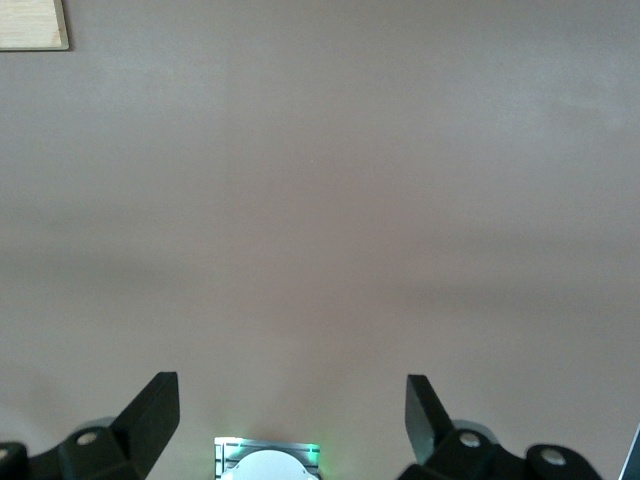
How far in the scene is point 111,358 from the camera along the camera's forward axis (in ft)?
2.238

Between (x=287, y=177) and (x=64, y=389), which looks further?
(x=64, y=389)

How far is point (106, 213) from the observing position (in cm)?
61.0

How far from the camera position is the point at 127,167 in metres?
0.589

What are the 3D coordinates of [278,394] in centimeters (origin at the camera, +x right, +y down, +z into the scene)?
(-7.9, 27.6, 69.6)

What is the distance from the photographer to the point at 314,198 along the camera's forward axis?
1.961 feet

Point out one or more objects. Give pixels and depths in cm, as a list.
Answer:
- board [31, 25]: 52.9 cm

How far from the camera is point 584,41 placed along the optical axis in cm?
53.0

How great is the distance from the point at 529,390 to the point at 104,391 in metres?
0.768

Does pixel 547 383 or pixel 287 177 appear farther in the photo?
pixel 547 383

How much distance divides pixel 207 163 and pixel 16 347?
0.488 meters

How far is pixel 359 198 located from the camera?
23.47 inches

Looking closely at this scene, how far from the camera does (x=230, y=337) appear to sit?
666mm

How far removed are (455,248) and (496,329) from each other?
0.544ft

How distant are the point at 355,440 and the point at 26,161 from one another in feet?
2.391

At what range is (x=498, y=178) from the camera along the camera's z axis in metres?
0.583

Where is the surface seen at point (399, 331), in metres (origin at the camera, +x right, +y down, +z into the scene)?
(0.131, 0.153, 0.657)

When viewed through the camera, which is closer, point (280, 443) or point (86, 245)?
point (86, 245)
